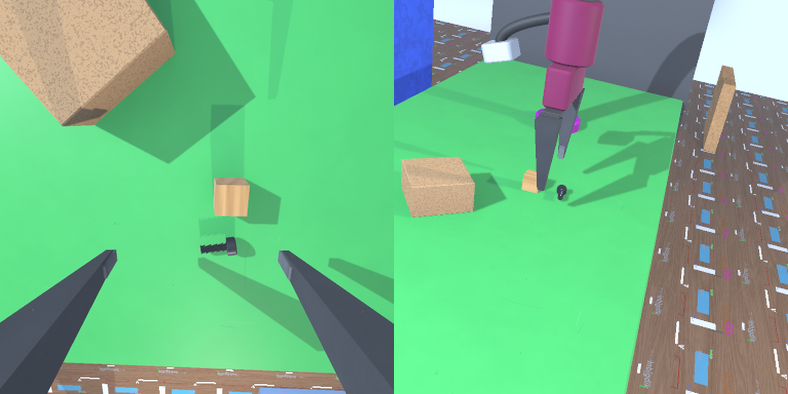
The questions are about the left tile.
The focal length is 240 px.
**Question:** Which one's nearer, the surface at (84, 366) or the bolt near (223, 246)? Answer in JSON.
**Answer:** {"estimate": "bolt near (223, 246)"}

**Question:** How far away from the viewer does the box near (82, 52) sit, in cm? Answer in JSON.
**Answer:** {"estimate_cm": 13}

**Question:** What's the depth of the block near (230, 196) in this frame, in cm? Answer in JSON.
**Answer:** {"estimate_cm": 17}

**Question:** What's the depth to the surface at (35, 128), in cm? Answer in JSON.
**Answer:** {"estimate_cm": 18}

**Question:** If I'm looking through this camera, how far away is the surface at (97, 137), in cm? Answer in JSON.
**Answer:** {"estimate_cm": 18}

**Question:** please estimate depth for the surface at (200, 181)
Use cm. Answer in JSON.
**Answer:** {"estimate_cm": 19}

